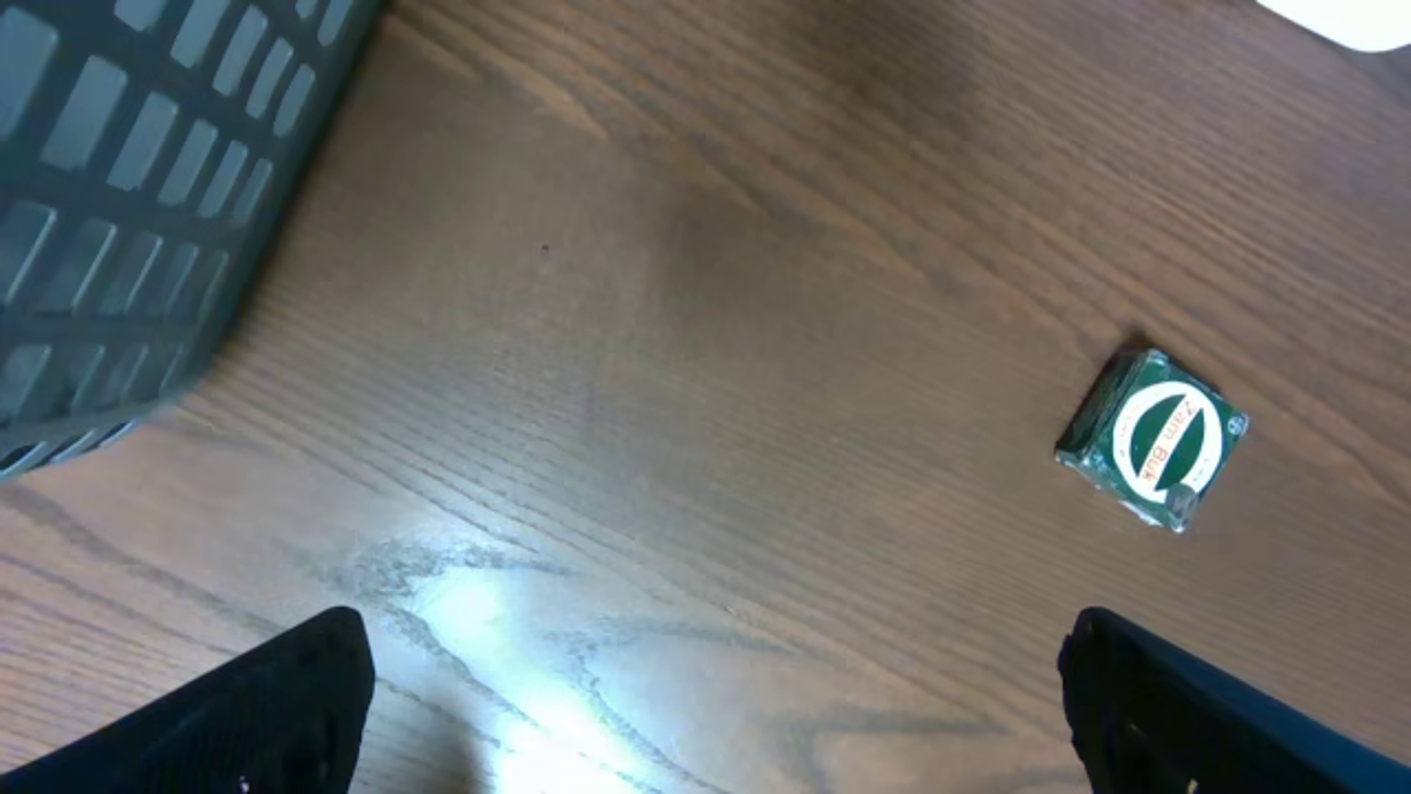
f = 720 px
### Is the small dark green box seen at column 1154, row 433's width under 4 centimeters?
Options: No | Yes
No

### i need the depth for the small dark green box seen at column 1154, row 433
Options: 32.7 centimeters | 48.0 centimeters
32.7 centimeters

